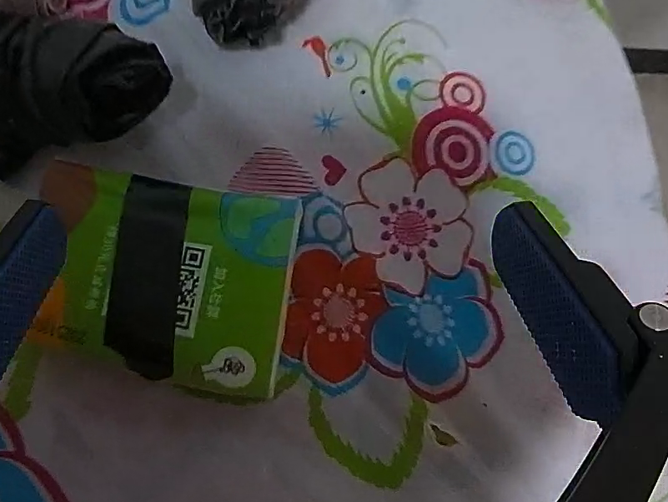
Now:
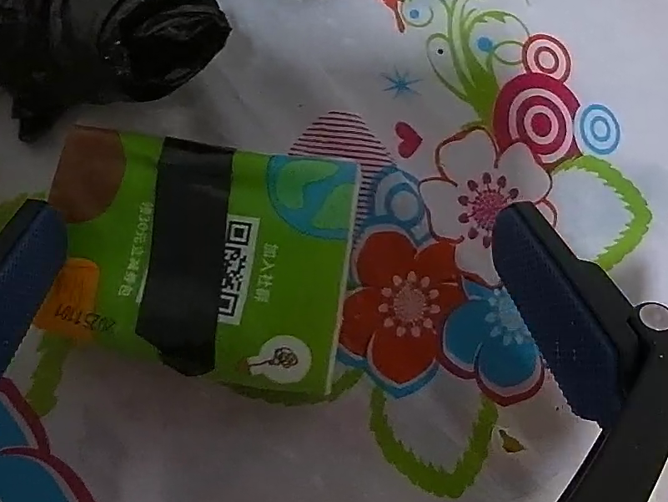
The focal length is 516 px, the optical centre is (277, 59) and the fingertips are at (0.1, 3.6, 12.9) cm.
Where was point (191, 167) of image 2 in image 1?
[151, 199]
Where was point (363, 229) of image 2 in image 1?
[296, 249]
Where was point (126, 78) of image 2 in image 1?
[85, 123]
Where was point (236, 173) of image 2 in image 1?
[192, 207]
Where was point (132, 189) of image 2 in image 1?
[99, 215]
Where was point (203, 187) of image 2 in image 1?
[161, 216]
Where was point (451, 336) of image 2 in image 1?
[378, 339]
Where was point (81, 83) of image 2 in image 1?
[47, 128]
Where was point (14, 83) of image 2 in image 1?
out of view
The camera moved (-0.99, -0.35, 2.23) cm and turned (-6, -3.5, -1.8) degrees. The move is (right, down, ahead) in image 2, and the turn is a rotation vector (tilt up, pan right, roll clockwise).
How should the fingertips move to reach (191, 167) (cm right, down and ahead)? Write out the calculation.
Same point in image 1: (151, 199)
Lens distortion: too large to triangulate
Depth ~ 11.2 cm
Right of the camera = (x - centre x) * depth / focal length = (191 - 277) * 11.2 / 516 = -1.9 cm
Down from the camera = (y - centre y) * depth / focal length = (167 - 59) * 11.2 / 516 = 2.3 cm
From the fingertips = (right, down, depth) - fingertips = (-1.9, 2.3, 11.2) - (0.1, 3.6, 12.9) = (-2.0, -1.3, -1.7) cm
Between the fingers? maybe
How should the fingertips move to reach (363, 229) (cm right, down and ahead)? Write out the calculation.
Same point in image 1: (296, 249)
Lens distortion: too large to triangulate
Depth ~ 12.7 cm
Right of the camera ~ 2.2 cm
Down from the camera ~ 4.4 cm
From the fingertips = (right, down, depth) - fingertips = (2.2, 4.4, 12.7) - (0.1, 3.6, 12.9) = (2.1, 0.8, -0.2) cm
Between the fingers? maybe
